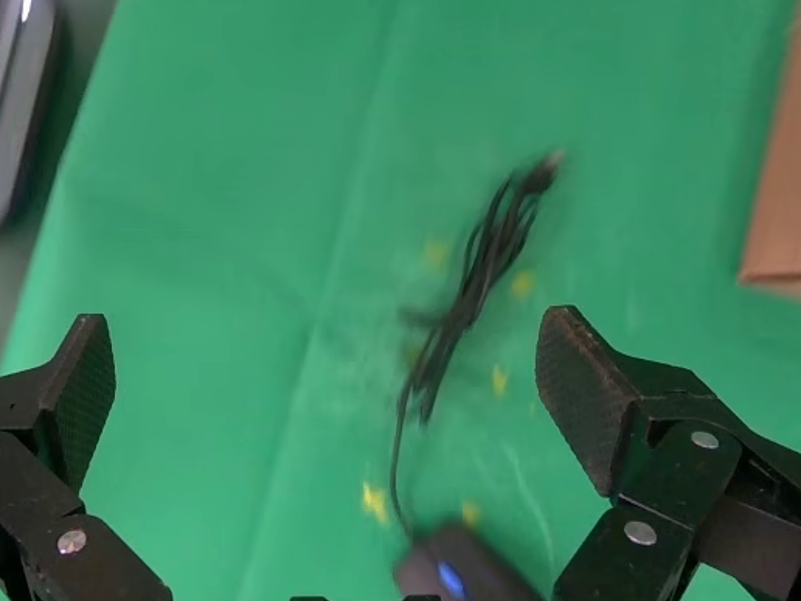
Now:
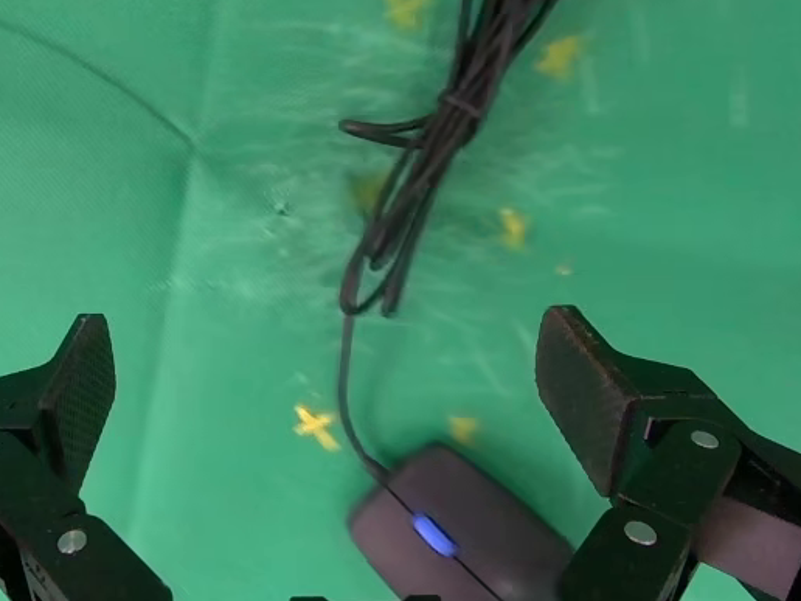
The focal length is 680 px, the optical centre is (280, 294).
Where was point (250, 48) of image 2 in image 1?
[350, 269]
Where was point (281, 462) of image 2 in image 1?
[351, 525]
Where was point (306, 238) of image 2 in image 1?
[375, 377]
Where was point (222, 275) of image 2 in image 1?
[324, 396]
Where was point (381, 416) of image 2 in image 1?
[415, 501]
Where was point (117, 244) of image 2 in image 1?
[265, 372]
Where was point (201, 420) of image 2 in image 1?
[302, 490]
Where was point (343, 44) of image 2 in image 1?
[401, 270]
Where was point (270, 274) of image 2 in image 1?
[352, 397]
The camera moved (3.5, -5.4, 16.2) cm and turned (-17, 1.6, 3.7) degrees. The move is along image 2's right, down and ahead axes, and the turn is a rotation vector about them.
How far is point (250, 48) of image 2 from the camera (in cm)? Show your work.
Same point in image 1: (350, 269)
Lens distortion: small
Without the rotation = (350, 269) rotated by (17, -1.6, -3.7) degrees = (326, 55)
Disparity in x = 326 - 250 = 76 px
Pixels from centre = 326 - 280 = 46 px
Depth = (focal length · move right - pixels from centre · move ahead) / disparity = (680 · 3.5 - 46 · 16.2) / 76 = (2380 - 745.2) / 76 = 1634.8 / 76 = 21.5 cm
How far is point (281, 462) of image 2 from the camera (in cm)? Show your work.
Same point in image 1: (351, 525)
Lens distortion: small
Without the rotation = (351, 525) rotated by (17, -1.6, -3.7) degrees = (336, 311)
Disparity in y = 311 - 462 = -151 px
Pixels from centre = 311 - 294 = 17 px
Depth = (focal length · move down - pixels from centre · move ahead) / disparity = (680 · (-5.4) - 17 · 16.2) / (-151) = (-3672 - 275.4) / (-151) = -3947.4 / (-151) = 26.1 cm
